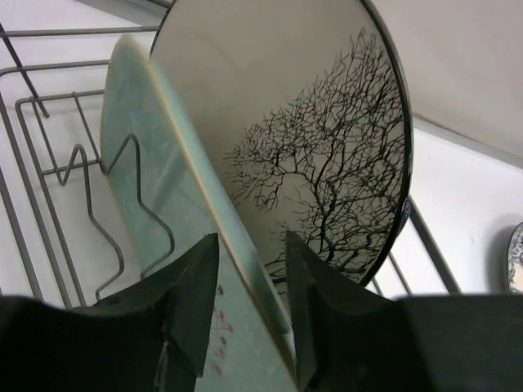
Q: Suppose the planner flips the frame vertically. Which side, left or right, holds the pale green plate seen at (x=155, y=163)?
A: left
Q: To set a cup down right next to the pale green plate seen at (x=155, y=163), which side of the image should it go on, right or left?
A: left
